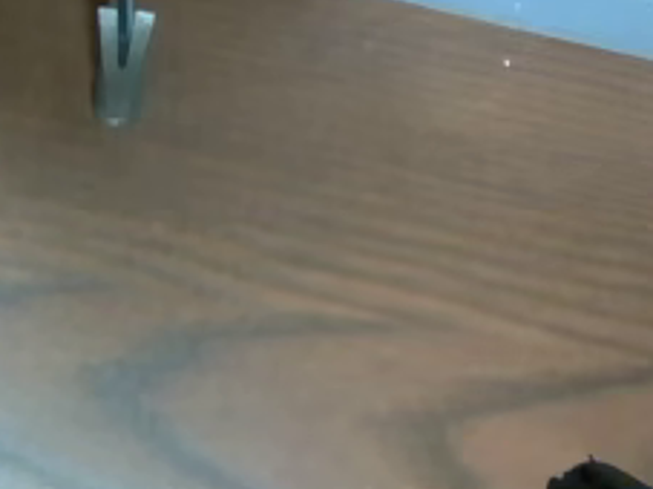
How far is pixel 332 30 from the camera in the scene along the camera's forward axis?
1.130ft

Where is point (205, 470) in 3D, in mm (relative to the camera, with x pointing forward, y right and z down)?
(330, -43, 78)

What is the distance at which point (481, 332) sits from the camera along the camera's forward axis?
1.190 feet

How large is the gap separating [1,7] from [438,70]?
160 millimetres

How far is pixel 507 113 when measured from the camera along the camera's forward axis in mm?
366

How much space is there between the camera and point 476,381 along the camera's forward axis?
36.2cm

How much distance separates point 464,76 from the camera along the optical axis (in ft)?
1.18

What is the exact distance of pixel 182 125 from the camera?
1.072 ft

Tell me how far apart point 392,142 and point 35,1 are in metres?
0.14

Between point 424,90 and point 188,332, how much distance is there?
12.3 centimetres

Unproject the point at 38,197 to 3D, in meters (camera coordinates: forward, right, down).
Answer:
(0.311, -0.099, -0.016)

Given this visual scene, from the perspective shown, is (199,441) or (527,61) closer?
(199,441)

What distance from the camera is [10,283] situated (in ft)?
1.01

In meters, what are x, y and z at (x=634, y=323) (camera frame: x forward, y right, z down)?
(0.382, 0.109, 0.028)

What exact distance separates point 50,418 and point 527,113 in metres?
0.21

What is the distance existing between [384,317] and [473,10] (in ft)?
0.37

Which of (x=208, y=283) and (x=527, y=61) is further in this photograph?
(x=527, y=61)

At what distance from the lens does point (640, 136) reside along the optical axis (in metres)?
0.38

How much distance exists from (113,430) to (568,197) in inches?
7.36

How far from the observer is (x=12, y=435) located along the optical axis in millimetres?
309
